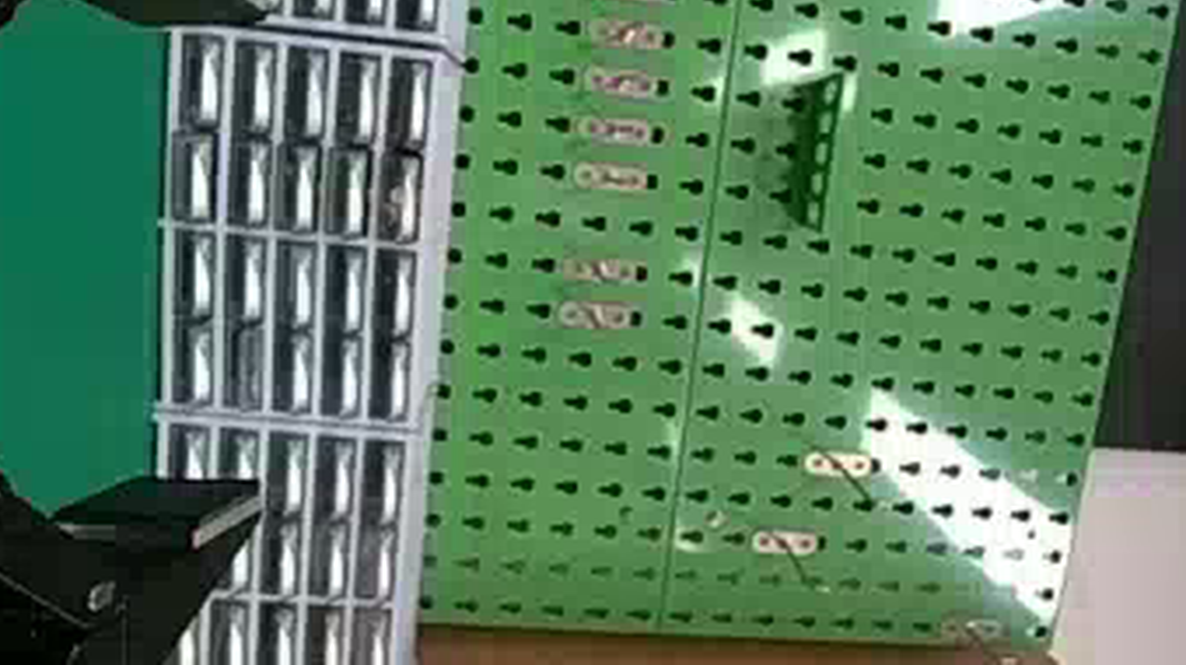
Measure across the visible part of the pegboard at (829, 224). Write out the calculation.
Actual size ≈ 75.5 cm
Edges: (461, 195), (1127, 248)
Size in pixels = √((1127 - 461)² + (248 - 195)²) = 668 px
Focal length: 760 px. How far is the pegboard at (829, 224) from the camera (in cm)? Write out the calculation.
Distance from the camera = focal length · actual size / size in pixels = 760 · 75.5 / 668 = 85.9 cm
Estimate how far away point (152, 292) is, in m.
0.620
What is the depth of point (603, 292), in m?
0.819
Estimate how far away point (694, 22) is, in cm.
79.0
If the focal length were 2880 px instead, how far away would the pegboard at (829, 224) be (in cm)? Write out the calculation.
Distance from the camera = focal length · actual size / size in pixels = 2880 · 75.5 / 668 = 325.5 cm
